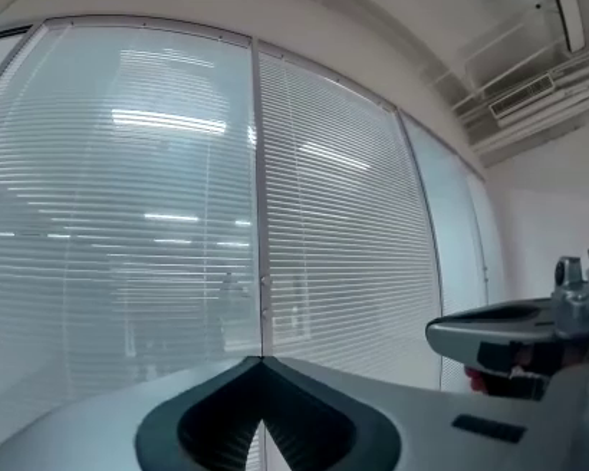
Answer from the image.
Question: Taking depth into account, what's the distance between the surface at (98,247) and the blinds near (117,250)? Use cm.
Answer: 4.7 cm

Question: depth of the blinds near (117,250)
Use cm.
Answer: 40.4 cm

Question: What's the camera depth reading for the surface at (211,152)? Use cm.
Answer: 58.8 cm

